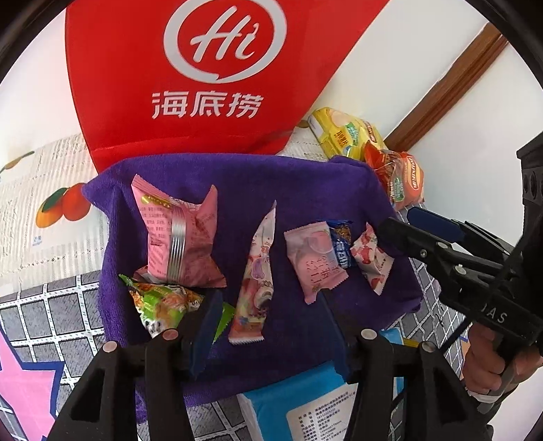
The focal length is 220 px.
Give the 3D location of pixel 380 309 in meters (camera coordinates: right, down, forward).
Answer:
(0.135, 0.106, 0.223)

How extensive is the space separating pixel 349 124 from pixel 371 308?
11.02 inches

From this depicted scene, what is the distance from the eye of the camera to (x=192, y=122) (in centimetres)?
16.8

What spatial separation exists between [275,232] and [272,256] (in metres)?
0.026

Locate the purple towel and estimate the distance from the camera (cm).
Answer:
(308, 191), 26.2 cm

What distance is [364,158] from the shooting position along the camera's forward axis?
328mm

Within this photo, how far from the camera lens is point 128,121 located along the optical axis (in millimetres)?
136

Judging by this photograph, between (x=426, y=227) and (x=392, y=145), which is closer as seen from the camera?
(x=426, y=227)

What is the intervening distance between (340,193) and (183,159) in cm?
20.1

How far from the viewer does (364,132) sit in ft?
1.089

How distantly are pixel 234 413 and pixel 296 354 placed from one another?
0.081 meters

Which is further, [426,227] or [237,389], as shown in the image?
[426,227]

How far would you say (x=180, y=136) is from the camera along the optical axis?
17.8 centimetres

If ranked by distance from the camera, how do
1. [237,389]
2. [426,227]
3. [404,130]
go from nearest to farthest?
[237,389], [426,227], [404,130]

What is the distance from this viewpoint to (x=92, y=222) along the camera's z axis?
15.6 cm

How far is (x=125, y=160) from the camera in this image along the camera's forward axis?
0.522 feet

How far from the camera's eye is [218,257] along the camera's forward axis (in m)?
0.188

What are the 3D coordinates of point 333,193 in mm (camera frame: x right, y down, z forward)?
(82, -37, 278)
